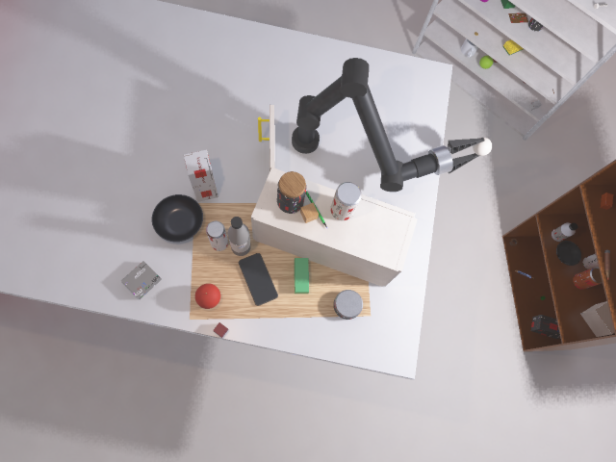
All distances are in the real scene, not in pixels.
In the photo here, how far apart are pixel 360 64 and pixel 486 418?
1.66 meters

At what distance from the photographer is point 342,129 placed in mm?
1662

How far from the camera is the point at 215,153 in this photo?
159.7 cm

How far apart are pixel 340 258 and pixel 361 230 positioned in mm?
105

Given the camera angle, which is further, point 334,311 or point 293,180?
point 334,311

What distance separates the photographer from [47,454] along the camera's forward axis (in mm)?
1971

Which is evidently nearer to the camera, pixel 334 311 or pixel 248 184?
pixel 334 311

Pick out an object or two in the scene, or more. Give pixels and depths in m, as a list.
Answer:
- box (200,175): 1.374 m
- bowl (177,218): 1.514 m
- can (346,201): 1.233 m

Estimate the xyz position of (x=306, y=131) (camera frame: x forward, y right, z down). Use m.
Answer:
(1.519, -0.004, -0.309)

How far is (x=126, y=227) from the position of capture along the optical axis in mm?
1496

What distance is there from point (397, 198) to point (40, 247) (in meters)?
1.10

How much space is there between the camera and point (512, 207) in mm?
2482

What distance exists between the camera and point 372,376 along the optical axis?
7.106 feet

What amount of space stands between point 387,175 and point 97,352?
4.846ft

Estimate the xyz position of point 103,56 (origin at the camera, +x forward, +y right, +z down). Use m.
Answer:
(1.680, -0.701, -0.599)

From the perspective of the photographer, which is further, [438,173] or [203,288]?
[438,173]

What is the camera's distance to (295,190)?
4.037 feet

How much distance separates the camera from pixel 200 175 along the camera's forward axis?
4.508 ft
